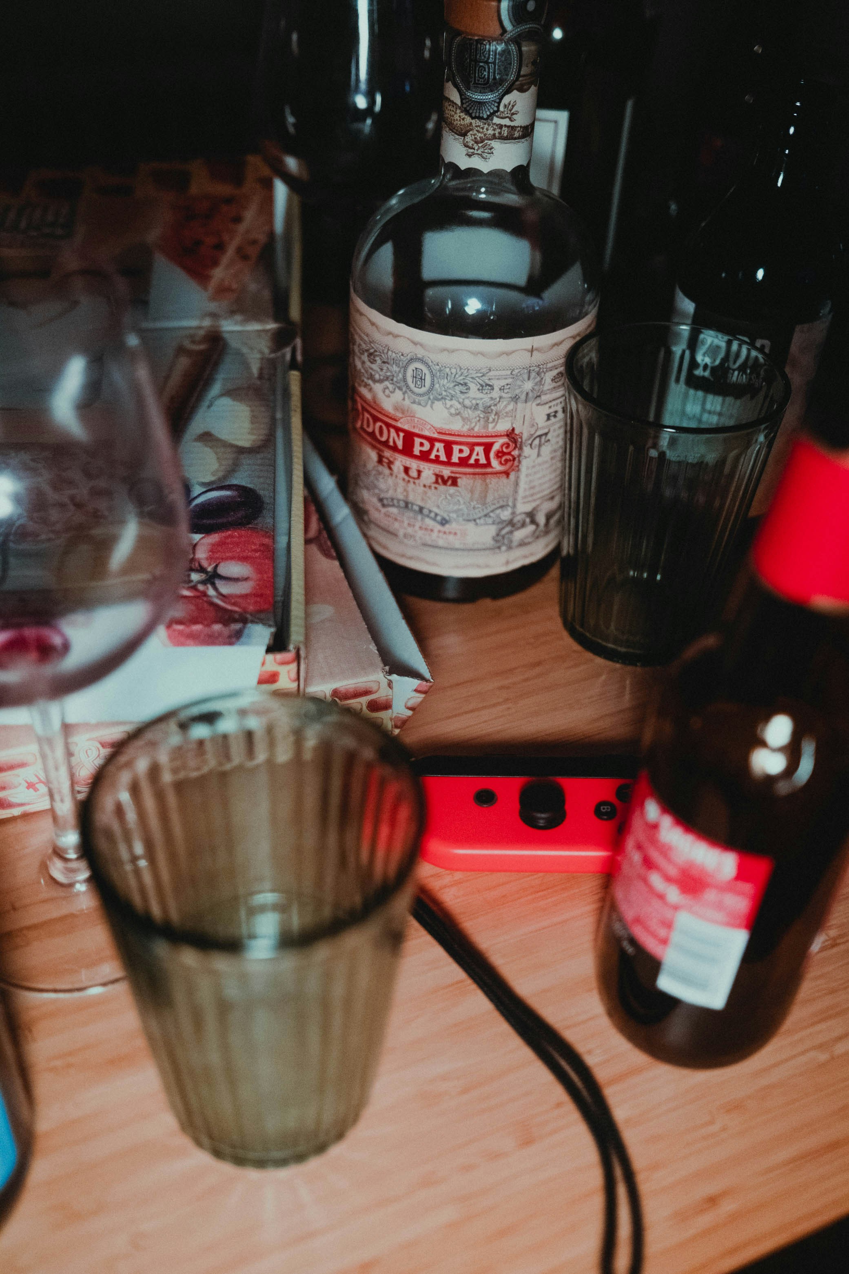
The length of the bottle shoulder at column 476, row 259 is about 9.0 centimetres.
To grasp the red joy-con controller at column 523, row 811, the gripper must open about 3.7 centimetres.
Side to side, the width of the glass rim at column 238, row 943 is about 7.8 centimetres.
The picture puts the red bottle label at column 686, row 900 at a depth of 39.1 centimetres.
Edge to edge, the rum bottle label at column 456, row 444 spans 8.8 centimetres.
